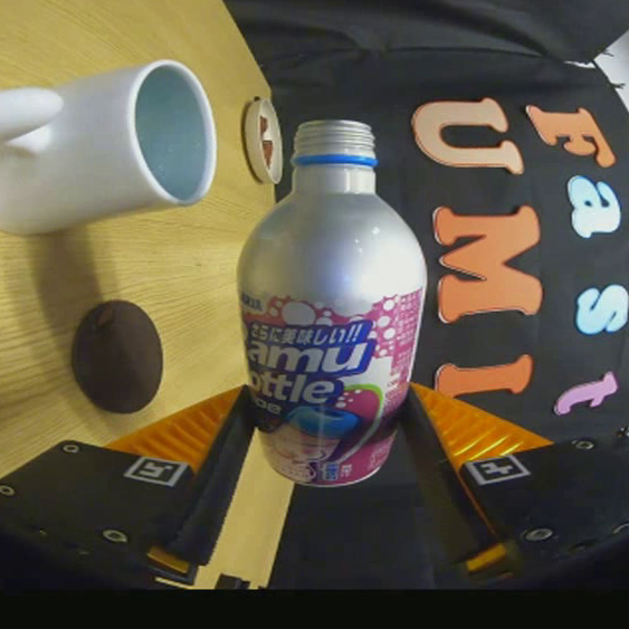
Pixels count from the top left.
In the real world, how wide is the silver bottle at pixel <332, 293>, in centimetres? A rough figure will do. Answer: Probably around 6 cm.
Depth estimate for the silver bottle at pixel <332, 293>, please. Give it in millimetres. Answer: Around 101 mm.
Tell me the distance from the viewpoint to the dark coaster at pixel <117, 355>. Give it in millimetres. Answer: 221 mm or so.
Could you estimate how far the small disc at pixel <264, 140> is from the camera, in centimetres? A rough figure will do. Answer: It's 62 cm away.
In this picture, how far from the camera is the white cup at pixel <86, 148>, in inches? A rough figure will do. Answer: Somewhere near 4 in.
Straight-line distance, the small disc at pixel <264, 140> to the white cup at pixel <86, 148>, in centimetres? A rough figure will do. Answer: Roughly 56 cm in a straight line.
